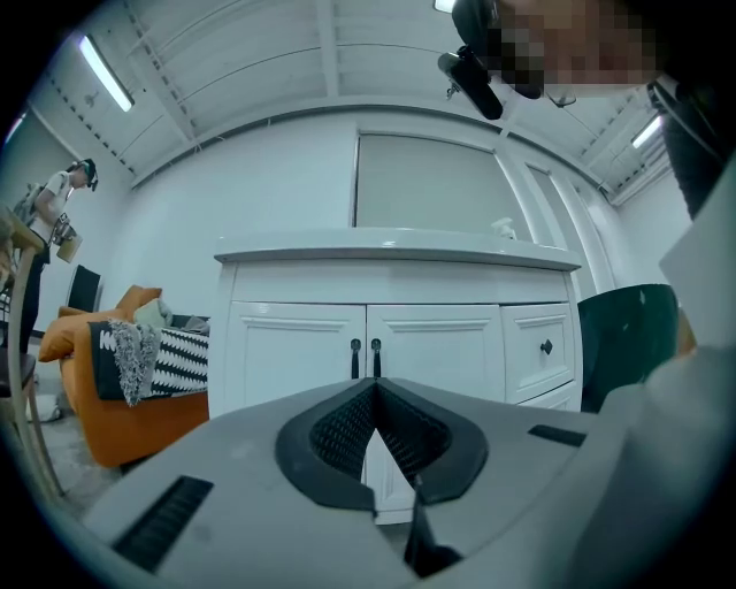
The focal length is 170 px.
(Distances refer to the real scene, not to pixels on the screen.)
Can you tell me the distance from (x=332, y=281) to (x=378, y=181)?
1.26 m

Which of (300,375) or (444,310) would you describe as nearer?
(300,375)

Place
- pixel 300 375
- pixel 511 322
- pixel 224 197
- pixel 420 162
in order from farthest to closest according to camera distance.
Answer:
pixel 420 162 → pixel 224 197 → pixel 511 322 → pixel 300 375

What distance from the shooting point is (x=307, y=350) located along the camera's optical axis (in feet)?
0.99

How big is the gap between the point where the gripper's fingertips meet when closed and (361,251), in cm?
25.2

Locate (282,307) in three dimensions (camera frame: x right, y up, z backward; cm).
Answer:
(-17.5, -2.7, -31.7)

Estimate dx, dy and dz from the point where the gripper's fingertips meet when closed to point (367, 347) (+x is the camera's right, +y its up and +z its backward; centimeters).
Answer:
(-1.6, -4.4, -19.4)

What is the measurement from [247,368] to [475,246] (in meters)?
0.52

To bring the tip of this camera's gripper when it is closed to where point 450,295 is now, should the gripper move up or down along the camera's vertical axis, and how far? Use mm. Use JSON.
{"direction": "up", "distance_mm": 52}

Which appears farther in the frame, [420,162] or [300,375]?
[420,162]

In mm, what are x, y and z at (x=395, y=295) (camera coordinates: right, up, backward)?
(45, -2, -332)

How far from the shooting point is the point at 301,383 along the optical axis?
286 mm

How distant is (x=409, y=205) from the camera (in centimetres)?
118.3

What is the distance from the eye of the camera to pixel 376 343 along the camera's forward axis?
0.996 feet

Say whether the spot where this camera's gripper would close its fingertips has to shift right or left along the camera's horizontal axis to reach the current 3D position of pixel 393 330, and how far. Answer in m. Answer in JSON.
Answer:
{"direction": "right", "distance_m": 0.033}

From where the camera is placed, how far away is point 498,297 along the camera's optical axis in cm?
33.8

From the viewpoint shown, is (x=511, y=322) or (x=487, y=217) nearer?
(x=511, y=322)

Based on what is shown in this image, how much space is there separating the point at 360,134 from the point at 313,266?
1.90 metres

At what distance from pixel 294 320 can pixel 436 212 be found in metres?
1.25

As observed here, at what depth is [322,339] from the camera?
12.10 inches

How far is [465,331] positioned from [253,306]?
431 mm

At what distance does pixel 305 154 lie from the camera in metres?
1.08

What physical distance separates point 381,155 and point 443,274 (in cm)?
156.1

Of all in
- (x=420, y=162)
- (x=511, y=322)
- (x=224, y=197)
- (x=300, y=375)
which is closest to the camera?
(x=300, y=375)

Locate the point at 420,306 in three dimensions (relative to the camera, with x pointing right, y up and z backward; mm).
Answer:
(93, -24, -327)

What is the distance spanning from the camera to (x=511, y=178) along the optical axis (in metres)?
1.31

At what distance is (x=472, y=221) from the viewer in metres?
1.17
